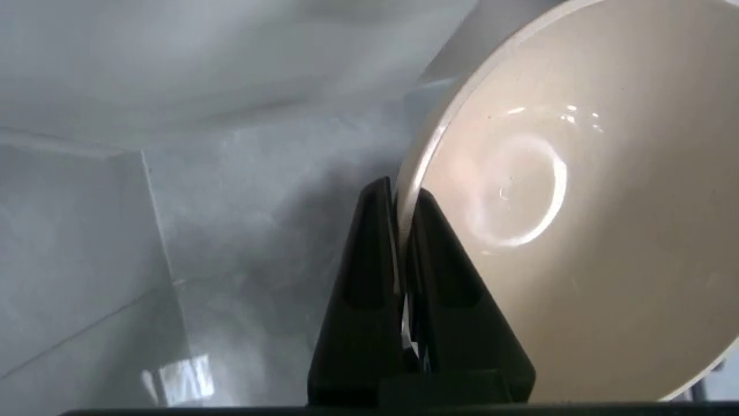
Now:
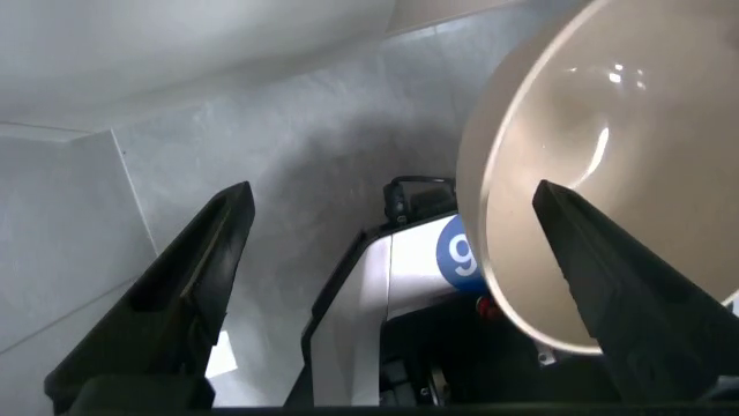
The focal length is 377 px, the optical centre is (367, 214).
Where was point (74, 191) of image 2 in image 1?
[104, 204]
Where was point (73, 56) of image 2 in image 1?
[160, 92]
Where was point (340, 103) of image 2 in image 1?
[360, 141]
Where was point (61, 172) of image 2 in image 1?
[96, 186]
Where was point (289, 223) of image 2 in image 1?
[301, 250]
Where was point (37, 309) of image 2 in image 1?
[63, 316]
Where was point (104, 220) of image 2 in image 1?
[127, 233]
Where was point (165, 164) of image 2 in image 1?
[188, 184]
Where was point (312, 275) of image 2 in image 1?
[318, 302]
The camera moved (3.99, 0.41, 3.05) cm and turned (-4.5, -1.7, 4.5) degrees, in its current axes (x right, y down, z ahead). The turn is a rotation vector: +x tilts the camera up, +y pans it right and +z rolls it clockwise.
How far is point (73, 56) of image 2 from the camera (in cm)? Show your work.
Match in image 1: (160, 92)
Lens distortion: small
Without the rotation = (160, 92) rotated by (4.5, 1.7, -4.5) degrees = (159, 77)
Parallax in x = 159 − 73 = 86 px
Pixels from centre = 159 − 367 = -208 px
Depth = (focal length × move right − pixels from centre × move ahead) ÷ parallax = (377 × 3.99 − (-208) × 3.05) ÷ 86 = (1504.23 − (-634.4)) ÷ 86 = 2138.63 ÷ 86 = 24.9 cm
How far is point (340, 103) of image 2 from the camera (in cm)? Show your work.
Match in image 1: (360, 141)
Lens distortion: small
Without the rotation = (360, 141) rotated by (4.5, 1.7, -4.5) degrees = (364, 110)
Parallax in x = 364 − 340 = 24 px
Pixels from centre = 364 − 367 = -3 px
Depth = (focal length × move right − pixels from centre × move ahead) ÷ parallax = (377 × 3.99 − (-3) × 3.05) ÷ 24 = (1504.23 − (-9.15)) ÷ 24 = 1513.38 ÷ 24 = 63.1 cm
